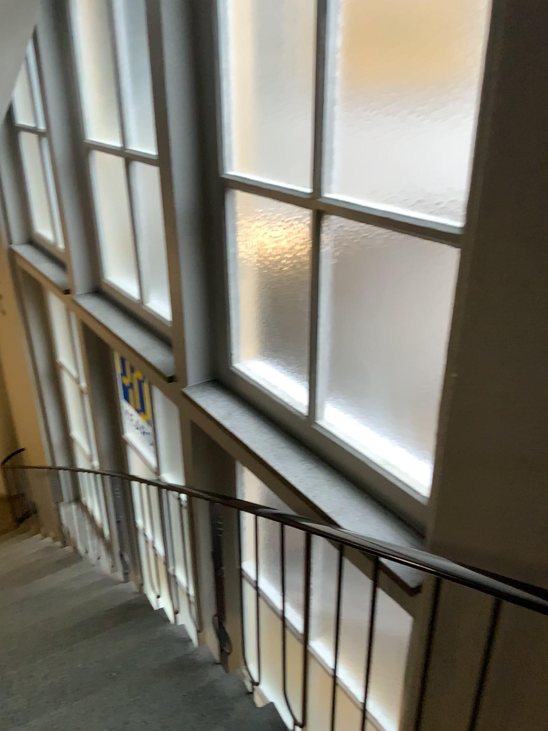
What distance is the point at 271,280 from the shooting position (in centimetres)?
280

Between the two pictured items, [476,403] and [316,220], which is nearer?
[476,403]

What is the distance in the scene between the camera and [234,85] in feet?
8.05

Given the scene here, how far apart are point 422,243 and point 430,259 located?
6 centimetres

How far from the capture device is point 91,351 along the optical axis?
15.0 ft

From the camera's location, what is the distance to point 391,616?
2.18m

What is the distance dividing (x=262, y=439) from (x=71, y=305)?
2326 millimetres

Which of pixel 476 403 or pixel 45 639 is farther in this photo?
pixel 45 639

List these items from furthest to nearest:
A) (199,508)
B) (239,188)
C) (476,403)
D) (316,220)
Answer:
(199,508) → (239,188) → (316,220) → (476,403)

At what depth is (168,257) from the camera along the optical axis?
278 cm

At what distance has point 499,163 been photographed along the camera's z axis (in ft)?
3.90

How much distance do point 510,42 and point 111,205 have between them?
3.30 meters

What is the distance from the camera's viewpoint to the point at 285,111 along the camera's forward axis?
97.4 inches

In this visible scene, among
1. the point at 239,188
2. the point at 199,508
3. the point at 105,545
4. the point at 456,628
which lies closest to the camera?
the point at 456,628

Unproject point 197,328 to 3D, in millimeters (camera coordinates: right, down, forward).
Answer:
(-361, -138, 2877)

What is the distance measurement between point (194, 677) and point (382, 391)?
158 centimetres

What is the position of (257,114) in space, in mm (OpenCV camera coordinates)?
(-67, -1016, 2531)

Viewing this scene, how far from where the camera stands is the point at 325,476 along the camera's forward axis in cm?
229

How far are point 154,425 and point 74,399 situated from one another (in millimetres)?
1030

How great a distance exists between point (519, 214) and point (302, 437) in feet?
4.75

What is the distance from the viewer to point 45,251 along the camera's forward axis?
4.61 m

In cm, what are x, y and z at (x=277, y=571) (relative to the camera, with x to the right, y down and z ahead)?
(2, 110, 313)
